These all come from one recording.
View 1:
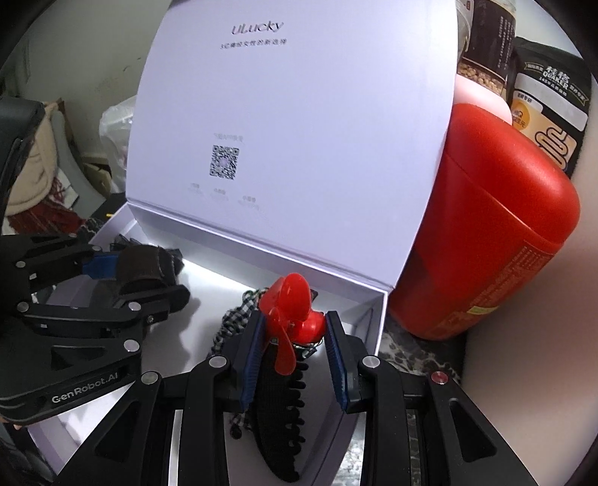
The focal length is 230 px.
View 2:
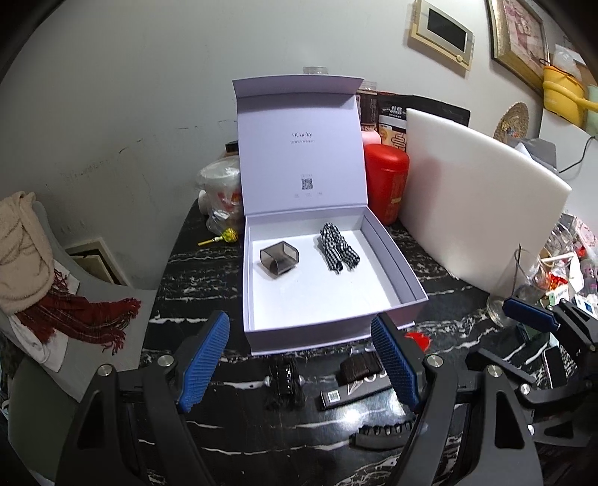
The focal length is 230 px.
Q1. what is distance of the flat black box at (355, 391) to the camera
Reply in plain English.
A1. In this image, the depth of the flat black box at (355, 391) is roughly 20.2 cm.

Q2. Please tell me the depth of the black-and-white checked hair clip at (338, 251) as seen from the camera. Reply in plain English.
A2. Seen from the camera, the black-and-white checked hair clip at (338, 251) lies at a depth of 37.7 cm.

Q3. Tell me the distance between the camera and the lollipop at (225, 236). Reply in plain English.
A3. The lollipop at (225, 236) is at a depth of 41.1 cm.

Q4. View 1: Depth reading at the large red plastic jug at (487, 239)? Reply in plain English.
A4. Measured from the camera, the large red plastic jug at (487, 239) is 7.9 cm away.

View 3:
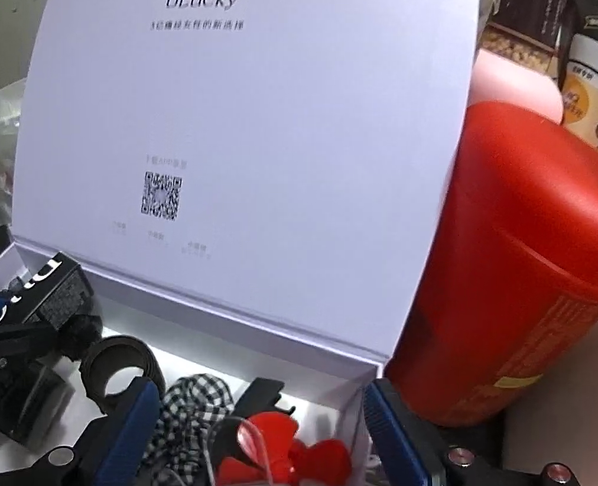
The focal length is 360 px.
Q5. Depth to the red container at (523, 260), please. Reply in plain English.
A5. The red container at (523, 260) sits 10.5 cm from the camera.

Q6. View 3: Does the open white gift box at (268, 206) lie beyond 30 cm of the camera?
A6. No.

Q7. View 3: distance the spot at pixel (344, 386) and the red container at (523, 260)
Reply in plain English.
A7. Measured in 3D, the distance from the spot at pixel (344, 386) to the red container at (523, 260) is 10.0 cm.

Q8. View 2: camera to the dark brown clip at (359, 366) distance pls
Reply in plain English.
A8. Measured from the camera, the dark brown clip at (359, 366) is 21.2 cm away.

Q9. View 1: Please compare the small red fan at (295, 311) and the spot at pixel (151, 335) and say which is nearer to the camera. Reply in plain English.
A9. Between the spot at pixel (151, 335) and the small red fan at (295, 311), the nearer to the camera turns out to be the small red fan at (295, 311).

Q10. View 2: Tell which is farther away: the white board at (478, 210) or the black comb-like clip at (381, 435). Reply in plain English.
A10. Of the white board at (478, 210) and the black comb-like clip at (381, 435), the camera is farther from the white board.

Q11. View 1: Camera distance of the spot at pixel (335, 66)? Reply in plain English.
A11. The spot at pixel (335, 66) appears at a camera distance of 9.0 cm.

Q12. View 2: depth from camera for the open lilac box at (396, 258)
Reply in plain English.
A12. In camera coordinates, the open lilac box at (396, 258) has a depth of 32.2 cm.

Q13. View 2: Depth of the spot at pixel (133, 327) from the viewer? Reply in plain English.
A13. The range from the camera to the spot at pixel (133, 327) is 56.6 cm.

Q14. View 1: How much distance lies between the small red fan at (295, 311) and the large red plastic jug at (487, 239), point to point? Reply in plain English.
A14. The vector from the small red fan at (295, 311) to the large red plastic jug at (487, 239) has a length of 9.5 cm.

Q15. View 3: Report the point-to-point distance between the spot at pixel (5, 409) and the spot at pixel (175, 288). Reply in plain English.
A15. As the crow flies, the spot at pixel (5, 409) to the spot at pixel (175, 288) is 11.1 cm.

